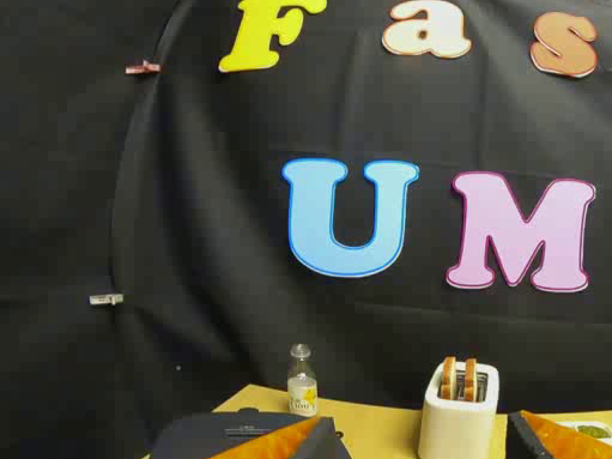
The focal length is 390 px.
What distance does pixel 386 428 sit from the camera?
0.682 meters

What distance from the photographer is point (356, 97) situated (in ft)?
2.994

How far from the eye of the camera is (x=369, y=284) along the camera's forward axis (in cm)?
85.6

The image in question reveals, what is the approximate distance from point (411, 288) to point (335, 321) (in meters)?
0.199

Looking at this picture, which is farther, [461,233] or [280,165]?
[280,165]

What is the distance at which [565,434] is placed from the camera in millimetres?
87

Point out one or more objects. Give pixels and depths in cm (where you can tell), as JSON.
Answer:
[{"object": "white toaster", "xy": [458, 418], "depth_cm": 50.1}, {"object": "small bottle", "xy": [302, 381], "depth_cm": 73.2}, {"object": "dark rice cooker", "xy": [236, 440]}]

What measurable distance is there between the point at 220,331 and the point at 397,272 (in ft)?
1.605

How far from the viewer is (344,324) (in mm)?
864

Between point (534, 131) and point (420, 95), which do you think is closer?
point (534, 131)

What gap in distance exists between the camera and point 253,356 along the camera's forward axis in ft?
3.018

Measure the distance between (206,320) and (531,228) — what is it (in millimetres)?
849

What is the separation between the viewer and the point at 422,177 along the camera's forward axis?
846 mm

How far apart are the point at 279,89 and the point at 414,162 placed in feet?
1.431

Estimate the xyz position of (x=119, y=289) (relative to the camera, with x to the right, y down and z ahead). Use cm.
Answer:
(-56.1, 18.2, 101.8)

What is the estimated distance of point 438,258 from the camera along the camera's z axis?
2.678 ft

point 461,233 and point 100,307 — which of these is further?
point 100,307

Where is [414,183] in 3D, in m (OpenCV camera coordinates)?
(0.247, -0.121, 0.850)
